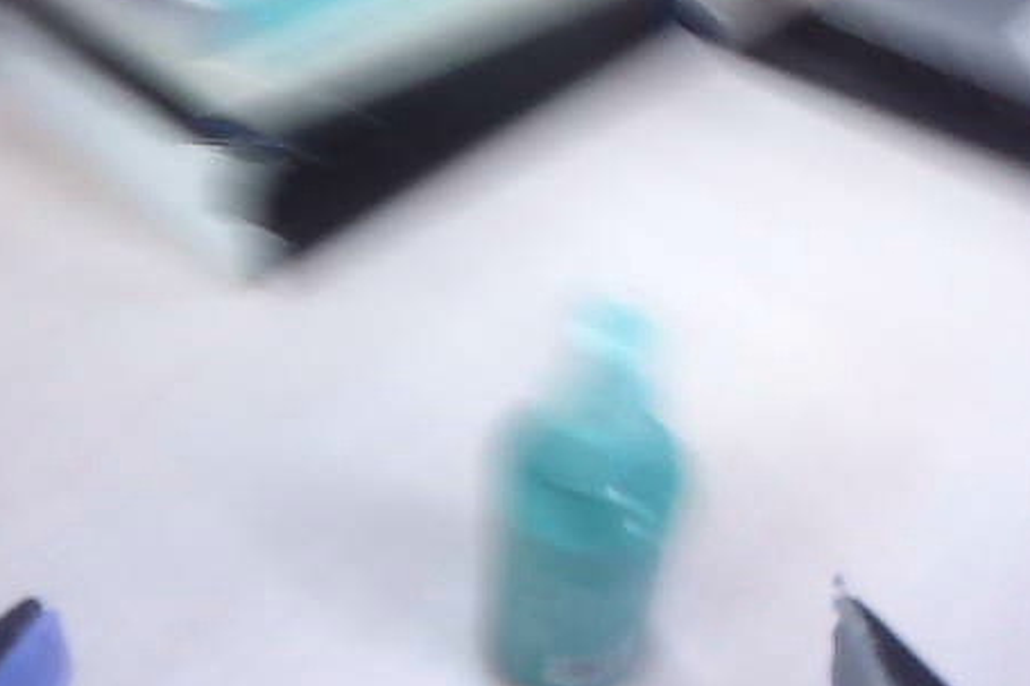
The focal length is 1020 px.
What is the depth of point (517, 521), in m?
0.23
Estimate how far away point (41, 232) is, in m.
0.40
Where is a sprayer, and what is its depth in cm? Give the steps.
Position in the image: (580, 526)
Edges: (499, 492), (674, 514)
Apparent size = √((674 - 499)² + (514 - 492)²) = 176 px
True size ≈ 4.0 cm
Depth = focal length · true size / apparent size = 1020 · 4.0 / 176 = 23.2 cm
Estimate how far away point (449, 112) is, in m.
0.43
